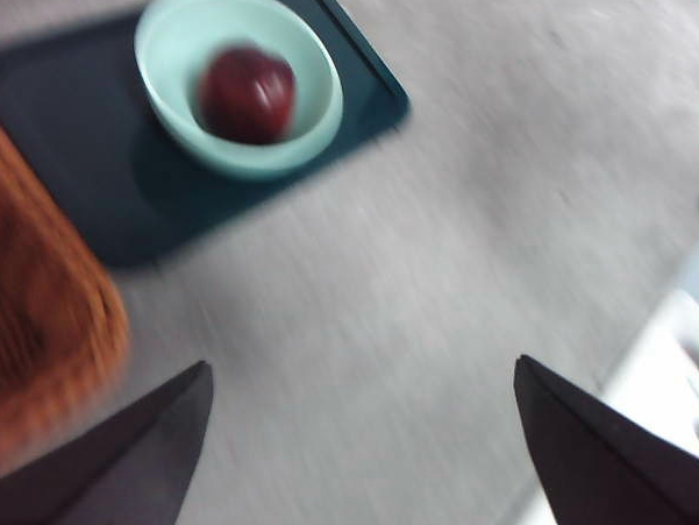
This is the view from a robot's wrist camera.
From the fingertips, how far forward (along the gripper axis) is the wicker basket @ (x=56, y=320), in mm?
Around 122 mm forward.
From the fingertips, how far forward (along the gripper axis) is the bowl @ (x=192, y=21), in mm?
Around 265 mm forward.
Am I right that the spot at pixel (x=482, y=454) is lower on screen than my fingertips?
Yes.
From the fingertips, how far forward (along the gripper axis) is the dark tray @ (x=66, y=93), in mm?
Around 239 mm forward.
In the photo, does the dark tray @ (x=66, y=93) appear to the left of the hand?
yes
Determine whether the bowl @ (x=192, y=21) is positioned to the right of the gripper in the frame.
no
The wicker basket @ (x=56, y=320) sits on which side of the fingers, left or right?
Hmm, left.
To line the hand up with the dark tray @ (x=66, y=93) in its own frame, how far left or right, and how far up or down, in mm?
In the gripper's own frame, pointing the fingers straight at the dark tray @ (x=66, y=93) calls for a shift of 188 mm left and 44 mm up.
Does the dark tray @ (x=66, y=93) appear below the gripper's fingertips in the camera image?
No.
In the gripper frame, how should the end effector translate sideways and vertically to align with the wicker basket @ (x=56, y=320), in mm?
Move the gripper 150 mm left and 52 mm down.
